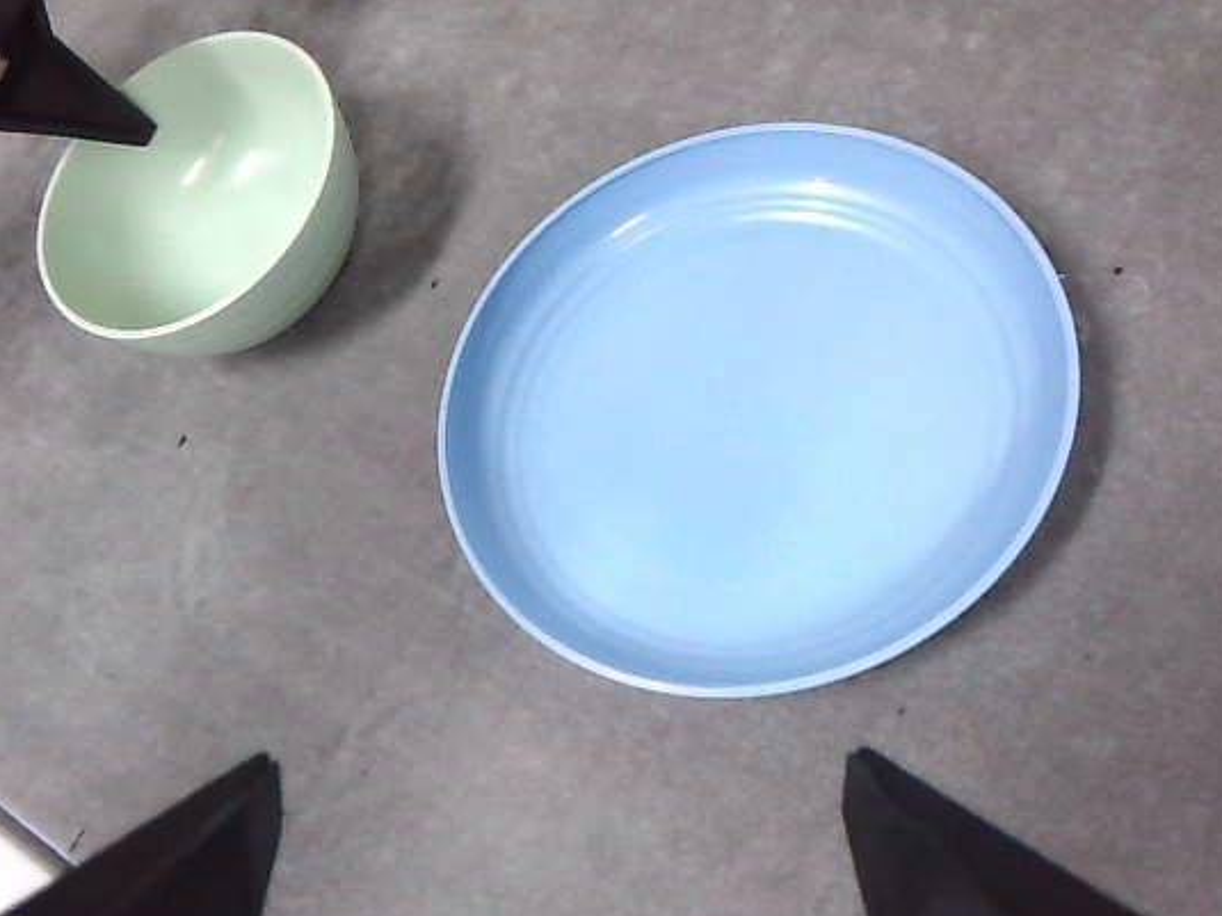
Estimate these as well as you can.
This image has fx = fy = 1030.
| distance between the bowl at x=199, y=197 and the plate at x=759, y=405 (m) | 0.271 |
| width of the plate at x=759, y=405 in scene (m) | 0.198 |
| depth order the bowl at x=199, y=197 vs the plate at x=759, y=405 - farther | bowl |
